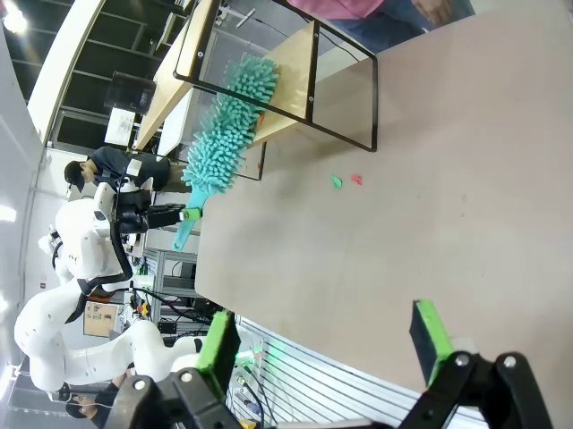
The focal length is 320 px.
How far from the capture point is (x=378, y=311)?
1.616 feet

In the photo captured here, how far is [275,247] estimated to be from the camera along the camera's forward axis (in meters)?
0.757

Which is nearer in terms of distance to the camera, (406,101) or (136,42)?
(406,101)

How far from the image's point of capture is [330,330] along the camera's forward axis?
56.9cm

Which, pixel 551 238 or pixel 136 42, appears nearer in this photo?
pixel 551 238

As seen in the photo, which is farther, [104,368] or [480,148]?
[104,368]

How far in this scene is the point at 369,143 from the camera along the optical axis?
1.845ft

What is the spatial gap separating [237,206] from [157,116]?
0.463 metres

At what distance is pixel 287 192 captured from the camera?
2.465 feet

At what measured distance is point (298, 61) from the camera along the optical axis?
1.640 ft

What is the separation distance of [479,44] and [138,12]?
5966mm

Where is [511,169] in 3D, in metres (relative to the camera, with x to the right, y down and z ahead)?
(0.290, -0.066, 0.343)

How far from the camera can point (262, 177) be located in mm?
860

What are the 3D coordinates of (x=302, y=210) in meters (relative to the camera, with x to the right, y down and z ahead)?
(0.032, -0.022, 0.699)

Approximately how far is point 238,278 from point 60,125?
5116 millimetres

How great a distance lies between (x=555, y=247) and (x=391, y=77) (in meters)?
0.408

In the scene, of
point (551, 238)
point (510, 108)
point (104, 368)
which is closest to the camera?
point (551, 238)

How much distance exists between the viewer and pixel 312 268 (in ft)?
2.100

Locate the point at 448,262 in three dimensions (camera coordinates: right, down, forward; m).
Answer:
(0.223, 0.058, 0.407)

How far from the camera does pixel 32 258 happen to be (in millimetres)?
4082

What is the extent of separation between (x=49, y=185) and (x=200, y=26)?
5295mm

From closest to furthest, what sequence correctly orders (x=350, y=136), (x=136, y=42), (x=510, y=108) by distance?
1. (x=510, y=108)
2. (x=350, y=136)
3. (x=136, y=42)

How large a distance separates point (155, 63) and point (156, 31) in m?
0.624
